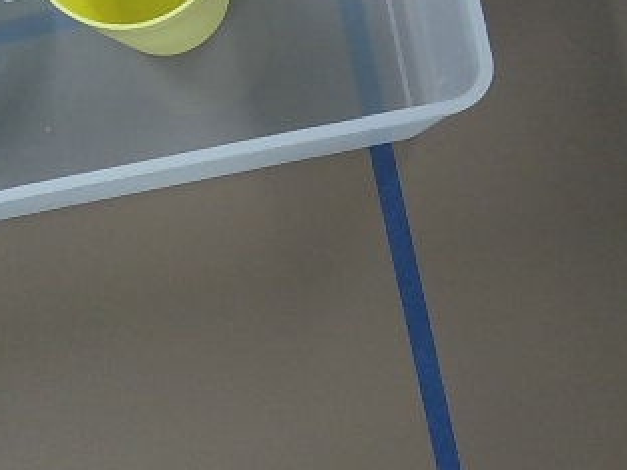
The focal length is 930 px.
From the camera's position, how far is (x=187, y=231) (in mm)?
406

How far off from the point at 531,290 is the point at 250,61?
156 mm

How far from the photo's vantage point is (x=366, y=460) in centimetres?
39.9

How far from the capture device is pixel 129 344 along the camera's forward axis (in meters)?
0.403

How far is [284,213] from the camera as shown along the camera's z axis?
0.406m

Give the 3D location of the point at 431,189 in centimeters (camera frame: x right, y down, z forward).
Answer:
(5.0, -1.9, 40.6)

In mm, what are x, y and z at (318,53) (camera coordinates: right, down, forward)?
(2, -79, 411)

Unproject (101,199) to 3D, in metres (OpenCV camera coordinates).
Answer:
(-0.091, -0.015, 0.398)

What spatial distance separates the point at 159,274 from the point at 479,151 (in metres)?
0.147

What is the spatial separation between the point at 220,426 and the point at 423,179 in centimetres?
13.8

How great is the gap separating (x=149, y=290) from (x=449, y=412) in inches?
5.46

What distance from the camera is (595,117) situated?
407 mm

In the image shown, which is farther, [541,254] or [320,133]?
[541,254]

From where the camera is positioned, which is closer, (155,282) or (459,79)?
(459,79)

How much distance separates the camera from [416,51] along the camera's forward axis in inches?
15.62

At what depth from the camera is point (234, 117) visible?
409 millimetres

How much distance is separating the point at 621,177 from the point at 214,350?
187 mm

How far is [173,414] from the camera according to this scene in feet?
1.315

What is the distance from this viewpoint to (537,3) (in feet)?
1.347

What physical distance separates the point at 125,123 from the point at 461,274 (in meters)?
0.160

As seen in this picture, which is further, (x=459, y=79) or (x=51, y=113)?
(x=51, y=113)
